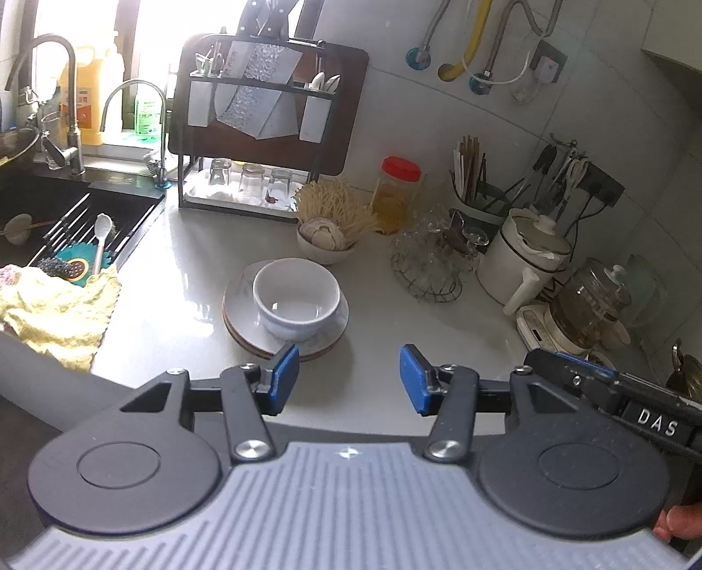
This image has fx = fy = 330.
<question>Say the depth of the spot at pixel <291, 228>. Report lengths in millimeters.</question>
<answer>692 mm</answer>
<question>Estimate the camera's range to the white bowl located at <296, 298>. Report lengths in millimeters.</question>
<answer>505 mm</answer>
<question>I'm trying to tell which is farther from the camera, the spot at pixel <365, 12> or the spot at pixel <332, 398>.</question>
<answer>the spot at pixel <365, 12></answer>
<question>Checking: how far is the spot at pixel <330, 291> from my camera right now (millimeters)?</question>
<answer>474 mm</answer>
